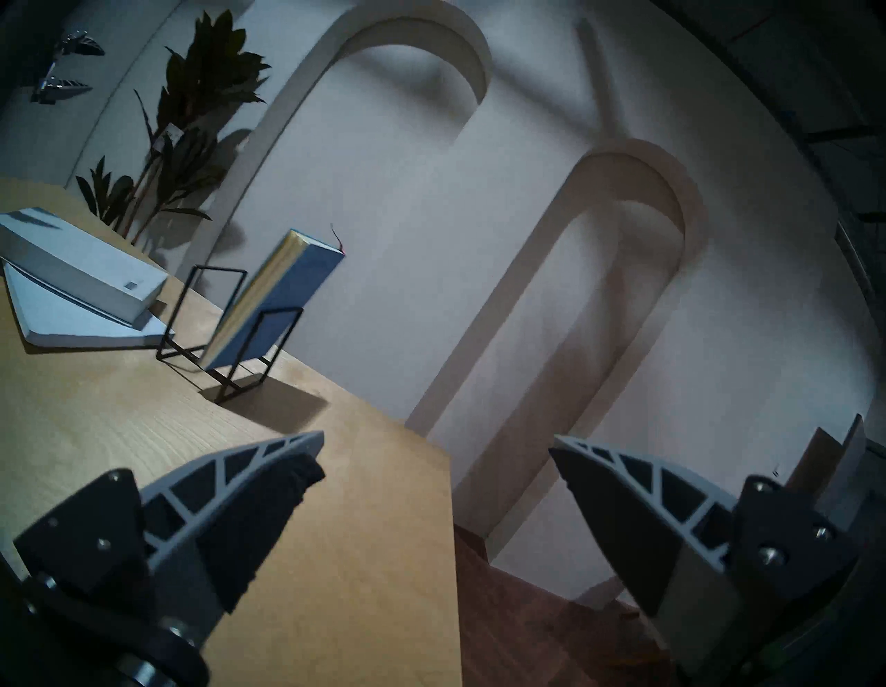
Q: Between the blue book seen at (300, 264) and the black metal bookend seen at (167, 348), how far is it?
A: I'd say 0.255m.
